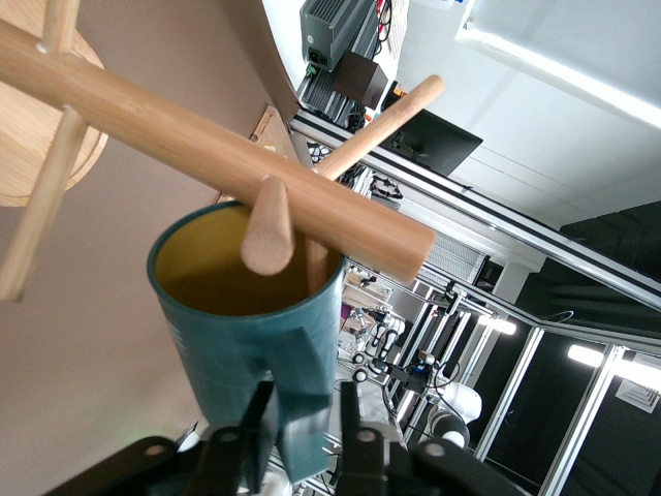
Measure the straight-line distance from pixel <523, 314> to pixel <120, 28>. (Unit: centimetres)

199.3 centimetres

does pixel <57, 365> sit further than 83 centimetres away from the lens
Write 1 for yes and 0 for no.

0

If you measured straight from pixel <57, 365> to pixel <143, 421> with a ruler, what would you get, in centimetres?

44.1 centimetres

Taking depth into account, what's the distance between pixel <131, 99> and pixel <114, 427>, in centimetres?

74.3 centimetres

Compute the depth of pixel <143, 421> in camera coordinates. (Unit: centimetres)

84.3 centimetres

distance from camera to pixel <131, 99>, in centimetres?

15.6 centimetres

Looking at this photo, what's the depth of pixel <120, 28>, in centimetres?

33.5 centimetres

